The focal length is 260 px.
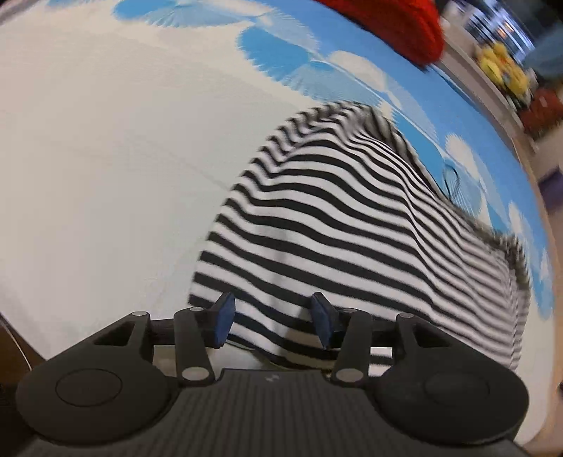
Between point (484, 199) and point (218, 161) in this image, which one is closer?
point (218, 161)

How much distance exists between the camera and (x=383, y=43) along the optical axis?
2.035 ft

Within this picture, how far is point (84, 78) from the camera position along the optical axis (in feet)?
0.707

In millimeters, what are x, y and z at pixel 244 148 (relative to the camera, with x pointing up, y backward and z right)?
(90, -260, -35)

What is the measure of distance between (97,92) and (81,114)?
3.9cm

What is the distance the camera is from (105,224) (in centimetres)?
18.3

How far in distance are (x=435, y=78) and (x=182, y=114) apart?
0.934 metres

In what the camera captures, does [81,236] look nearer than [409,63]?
Yes

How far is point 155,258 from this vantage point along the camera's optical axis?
7.50 inches

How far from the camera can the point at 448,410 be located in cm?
4.0

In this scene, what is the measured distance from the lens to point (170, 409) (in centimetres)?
4.6

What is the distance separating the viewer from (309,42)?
0.427 meters

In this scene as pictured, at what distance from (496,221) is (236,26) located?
0.714 metres

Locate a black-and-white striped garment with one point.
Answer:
(337, 225)

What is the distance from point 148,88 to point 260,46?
0.710 ft

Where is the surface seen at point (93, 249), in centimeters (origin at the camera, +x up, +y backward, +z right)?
(-1.1, -17.2, -14.8)

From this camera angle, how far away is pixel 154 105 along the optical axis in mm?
239

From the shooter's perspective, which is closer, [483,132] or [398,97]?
[398,97]
